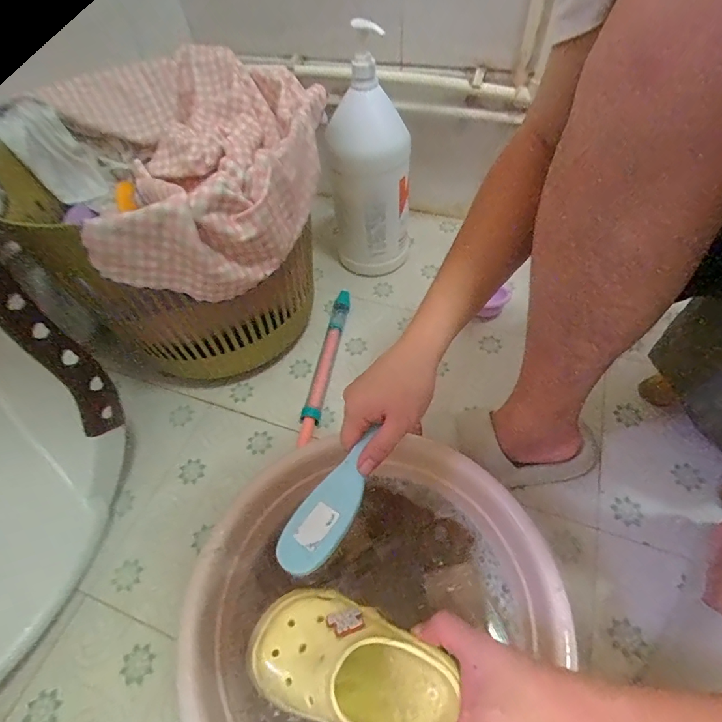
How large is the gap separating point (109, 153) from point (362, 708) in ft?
2.477

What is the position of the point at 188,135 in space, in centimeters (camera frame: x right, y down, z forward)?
(-22.9, -29.9, 55.9)

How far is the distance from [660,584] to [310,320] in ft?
2.079

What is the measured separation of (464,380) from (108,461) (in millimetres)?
549

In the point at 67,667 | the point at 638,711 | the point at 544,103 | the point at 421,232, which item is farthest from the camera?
the point at 421,232

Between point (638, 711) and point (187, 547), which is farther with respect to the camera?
point (187, 547)

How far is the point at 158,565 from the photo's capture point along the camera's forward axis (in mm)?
559

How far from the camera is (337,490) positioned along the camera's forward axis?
39.1 cm

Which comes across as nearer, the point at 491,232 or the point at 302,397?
the point at 491,232

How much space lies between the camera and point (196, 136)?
572mm

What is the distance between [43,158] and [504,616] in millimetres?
800

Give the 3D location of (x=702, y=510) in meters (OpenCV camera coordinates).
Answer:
(0.439, 0.192, 0.541)

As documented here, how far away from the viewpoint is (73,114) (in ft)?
1.869

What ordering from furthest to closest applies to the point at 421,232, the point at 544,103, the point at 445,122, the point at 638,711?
the point at 421,232 → the point at 445,122 → the point at 544,103 → the point at 638,711

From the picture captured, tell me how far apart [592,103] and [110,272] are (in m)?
0.458

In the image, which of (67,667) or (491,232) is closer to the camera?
(491,232)

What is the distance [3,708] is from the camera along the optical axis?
18.61 inches

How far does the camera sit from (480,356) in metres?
0.733

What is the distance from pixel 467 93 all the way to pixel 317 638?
2.578 feet

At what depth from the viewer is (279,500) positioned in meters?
0.489

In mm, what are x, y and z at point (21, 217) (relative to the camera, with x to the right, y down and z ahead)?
(-472, -200, 586)

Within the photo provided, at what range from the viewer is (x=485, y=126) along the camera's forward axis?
807 millimetres

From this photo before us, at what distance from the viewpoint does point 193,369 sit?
25.35 inches
